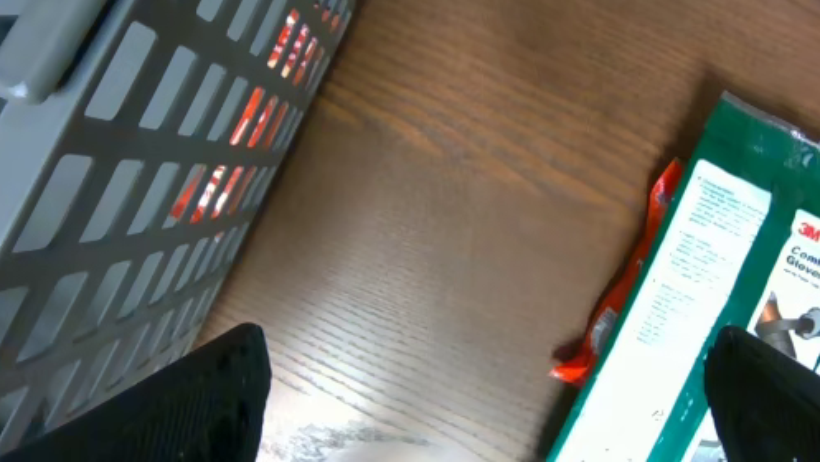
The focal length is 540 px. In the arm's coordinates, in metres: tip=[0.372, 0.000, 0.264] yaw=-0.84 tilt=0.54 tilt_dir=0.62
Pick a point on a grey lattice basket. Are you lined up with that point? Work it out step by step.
Grey lattice basket: at (134, 116)
Where the gripper would land: (454, 247)
Error right in the image ≈ -0.093 m
Error up in the image ≈ 0.051 m
Image right, in the arm's axes = (cos(yaw), sin(yaw)) = (cos(-0.84), sin(-0.84)) = (0.667, -0.745)
Image up, in the arm's axes = (-sin(yaw), cos(yaw)) = (0.745, 0.667)
Move = error right × image right + error up × image up = -0.093 × (0.667, -0.745) + 0.051 × (0.745, 0.667) = (-0.024, 0.103) m
Goal = tip + move = (0.372, 0.000) + (-0.024, 0.103) = (0.348, 0.103) m
Length of the move = √((-0.024)² + 0.103²) = 0.106 m
Lined up (within 0.02 m)? 0.106 ≥ 0.02, so no
